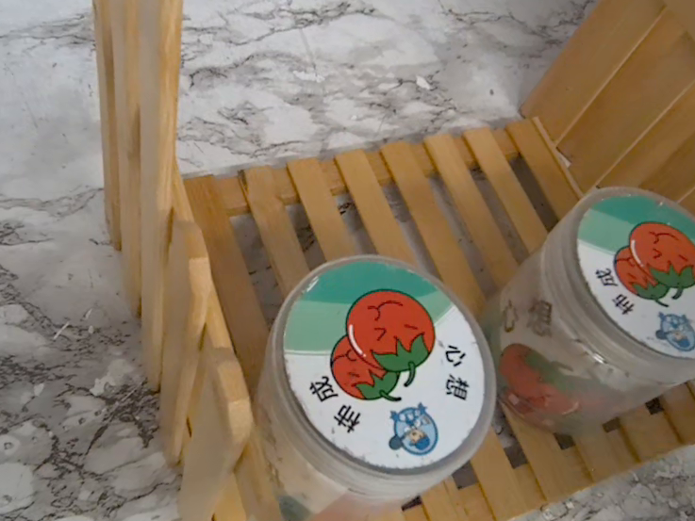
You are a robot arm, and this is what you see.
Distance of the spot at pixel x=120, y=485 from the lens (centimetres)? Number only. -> 27.7
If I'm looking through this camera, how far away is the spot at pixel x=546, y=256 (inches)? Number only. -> 11.5
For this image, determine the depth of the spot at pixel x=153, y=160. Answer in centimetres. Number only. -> 18.4
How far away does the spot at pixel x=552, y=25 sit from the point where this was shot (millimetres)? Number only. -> 538
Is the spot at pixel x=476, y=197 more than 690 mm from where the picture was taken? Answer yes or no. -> no
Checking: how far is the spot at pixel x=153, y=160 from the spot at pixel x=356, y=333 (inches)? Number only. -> 3.6
